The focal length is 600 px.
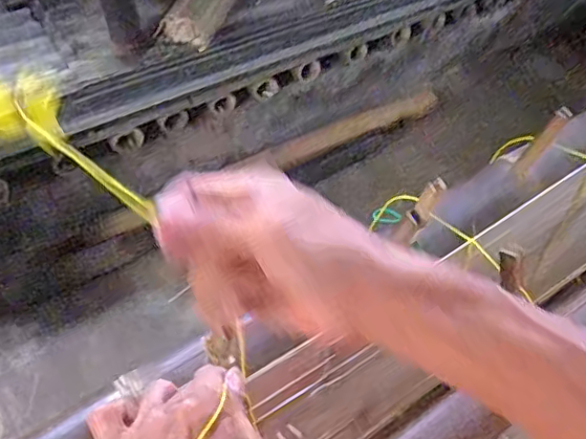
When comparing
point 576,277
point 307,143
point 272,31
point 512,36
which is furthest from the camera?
point 512,36

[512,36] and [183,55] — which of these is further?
[512,36]

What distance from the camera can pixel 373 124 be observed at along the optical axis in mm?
1736

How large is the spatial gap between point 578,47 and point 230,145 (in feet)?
4.193

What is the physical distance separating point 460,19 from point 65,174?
1.162m

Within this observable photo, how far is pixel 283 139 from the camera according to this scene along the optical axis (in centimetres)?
164.0

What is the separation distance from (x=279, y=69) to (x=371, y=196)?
0.448 metres

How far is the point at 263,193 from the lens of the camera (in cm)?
27.6

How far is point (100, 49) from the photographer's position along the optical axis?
127.2cm

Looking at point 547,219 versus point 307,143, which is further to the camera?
point 307,143

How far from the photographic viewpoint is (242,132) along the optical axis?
5.139ft

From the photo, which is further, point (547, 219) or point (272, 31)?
point (272, 31)

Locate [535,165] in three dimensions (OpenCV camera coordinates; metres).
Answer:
(0.226, -0.051, 0.557)

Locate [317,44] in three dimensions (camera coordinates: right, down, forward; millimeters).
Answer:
(63, -453, 1549)

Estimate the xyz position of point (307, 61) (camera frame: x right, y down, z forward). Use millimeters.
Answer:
(38, -413, 1564)

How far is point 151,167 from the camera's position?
1.485m

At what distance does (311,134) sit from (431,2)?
0.474m

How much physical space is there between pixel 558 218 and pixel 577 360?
0.305 m

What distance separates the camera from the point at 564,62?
2078 mm

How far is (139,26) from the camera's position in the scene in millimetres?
1289

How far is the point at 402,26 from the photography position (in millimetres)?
1619

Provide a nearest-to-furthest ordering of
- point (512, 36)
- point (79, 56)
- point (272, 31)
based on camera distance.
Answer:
point (79, 56)
point (272, 31)
point (512, 36)

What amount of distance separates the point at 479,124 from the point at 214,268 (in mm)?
1662
